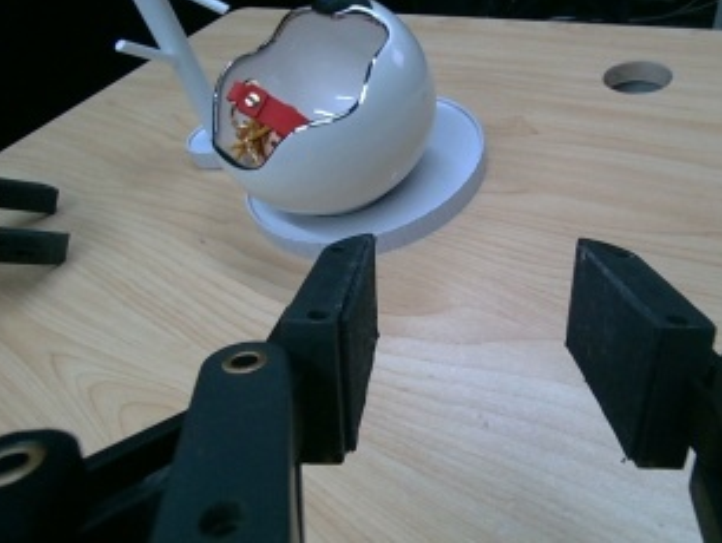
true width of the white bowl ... 4.8 inches
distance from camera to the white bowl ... 13.3 inches
